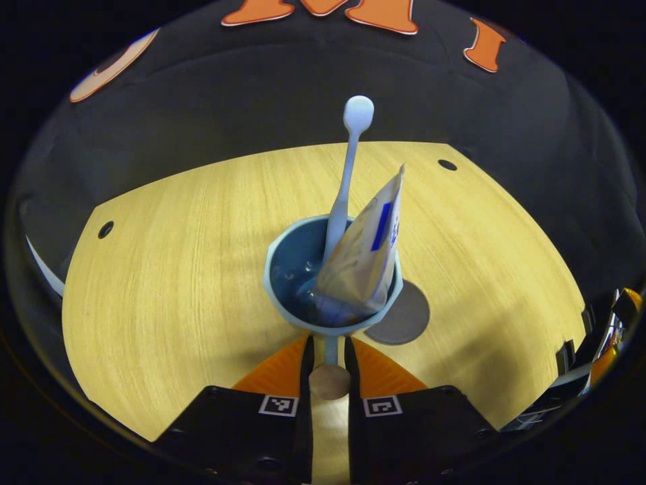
From the viewpoint of this photo, the spot at pixel column 180, row 280 is 8.5 inches away.
The wooden worktop at column 167, row 269 has a depth from the camera of 8.8 inches.
From the camera's viewpoint, the closer of the spot at pixel column 388, row 118 and the spot at pixel column 200, row 352 is the spot at pixel column 200, row 352.
The additional distance from the camera to the spot at pixel column 472, row 205, beyond the spot at pixel column 165, row 246, is 3.2 inches.
The range from the camera to the spot at pixel column 194, row 248 is 9.6 inches.
